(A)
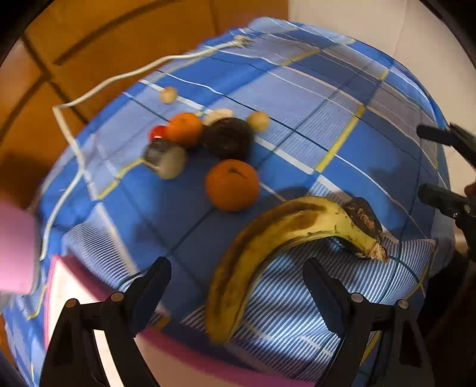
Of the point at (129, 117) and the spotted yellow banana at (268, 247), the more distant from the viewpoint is the point at (129, 117).
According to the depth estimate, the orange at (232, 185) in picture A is 12 centimetres from the camera.
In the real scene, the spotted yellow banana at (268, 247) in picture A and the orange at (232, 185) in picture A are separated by 5 centimetres, point to point.
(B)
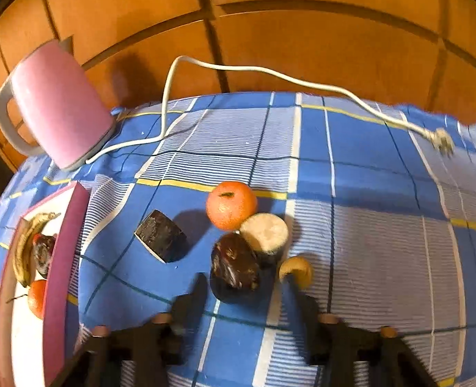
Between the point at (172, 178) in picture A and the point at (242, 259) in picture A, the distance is 10 centimetres.
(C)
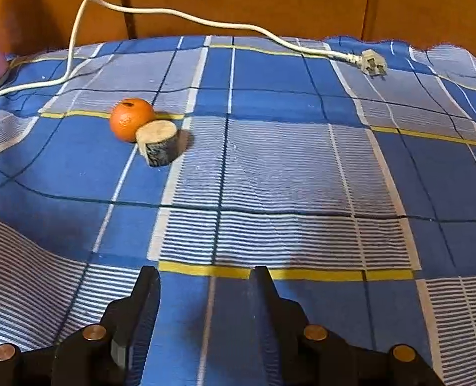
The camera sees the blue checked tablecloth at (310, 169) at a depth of 23 centimetres.
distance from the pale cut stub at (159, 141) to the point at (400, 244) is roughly 18 centimetres
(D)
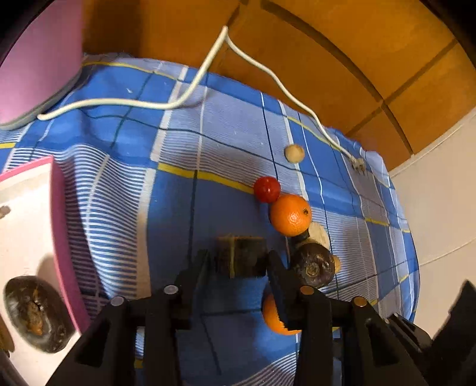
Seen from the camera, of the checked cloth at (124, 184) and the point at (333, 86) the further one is the point at (333, 86).
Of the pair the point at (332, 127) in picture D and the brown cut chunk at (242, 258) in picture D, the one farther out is the point at (332, 127) in picture D.
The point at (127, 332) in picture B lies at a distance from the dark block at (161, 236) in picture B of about 8 centimetres.
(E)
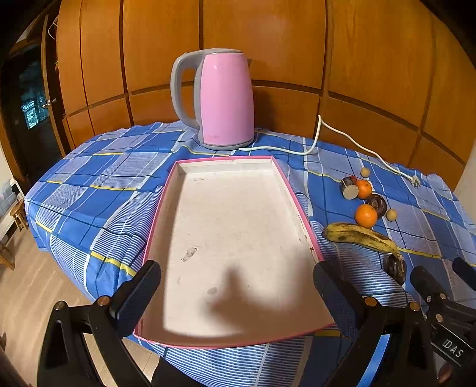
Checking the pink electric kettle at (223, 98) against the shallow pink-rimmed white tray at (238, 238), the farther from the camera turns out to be the pink electric kettle.
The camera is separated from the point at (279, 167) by 30 centimetres.
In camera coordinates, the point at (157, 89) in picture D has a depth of 17 centimetres.
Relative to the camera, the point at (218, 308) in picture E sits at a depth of 16 centimetres.
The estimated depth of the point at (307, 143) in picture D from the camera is 26 centimetres.
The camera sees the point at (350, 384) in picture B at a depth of 3 centimetres.
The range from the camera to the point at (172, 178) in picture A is 16 centimetres.
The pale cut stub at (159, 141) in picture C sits 22 centimetres from the camera.
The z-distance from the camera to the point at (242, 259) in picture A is 11 centimetres.
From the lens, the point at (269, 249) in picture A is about 11 centimetres away.
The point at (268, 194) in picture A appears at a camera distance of 15 centimetres.
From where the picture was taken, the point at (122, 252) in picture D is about 9 centimetres away.
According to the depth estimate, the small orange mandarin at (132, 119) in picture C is 23 centimetres from the camera.
